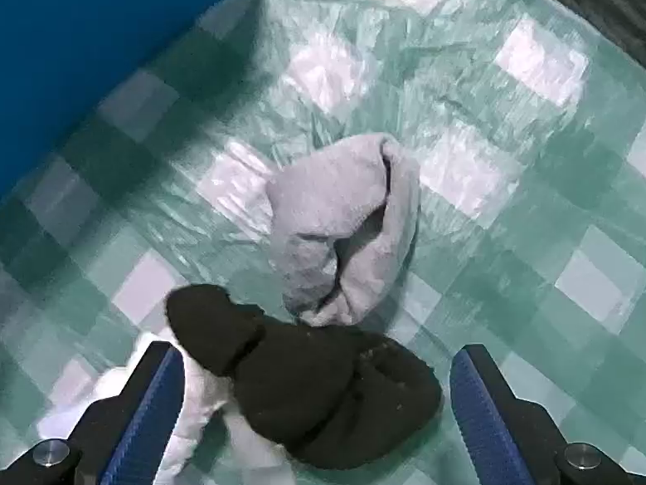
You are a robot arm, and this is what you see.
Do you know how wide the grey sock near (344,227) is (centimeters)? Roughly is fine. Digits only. 5
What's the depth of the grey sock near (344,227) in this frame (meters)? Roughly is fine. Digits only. 0.15
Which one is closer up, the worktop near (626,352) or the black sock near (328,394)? black sock
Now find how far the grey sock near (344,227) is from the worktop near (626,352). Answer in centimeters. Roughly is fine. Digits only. 13
